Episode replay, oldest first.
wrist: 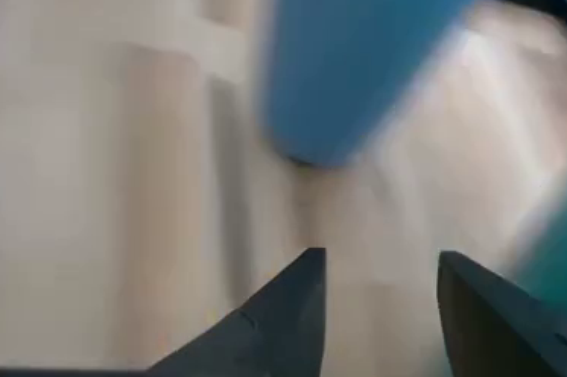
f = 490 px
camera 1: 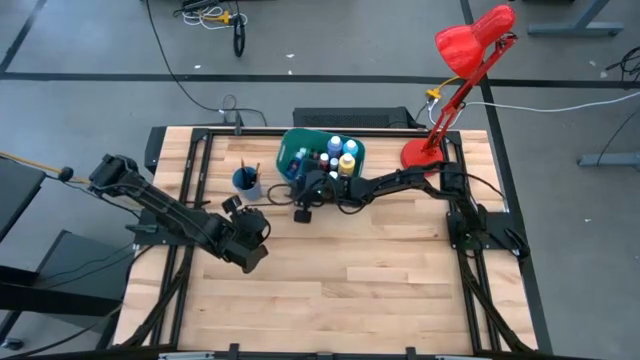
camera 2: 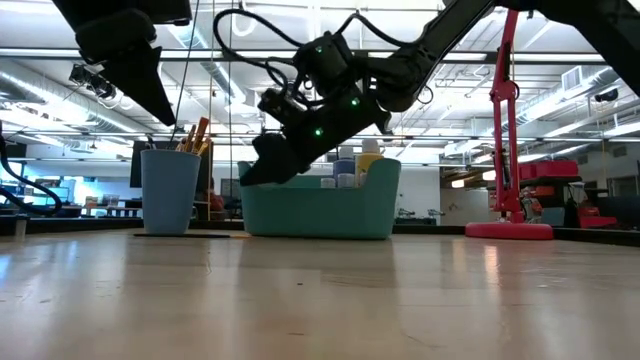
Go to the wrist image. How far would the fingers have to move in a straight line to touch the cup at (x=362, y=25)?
approximately 9.1 centimeters
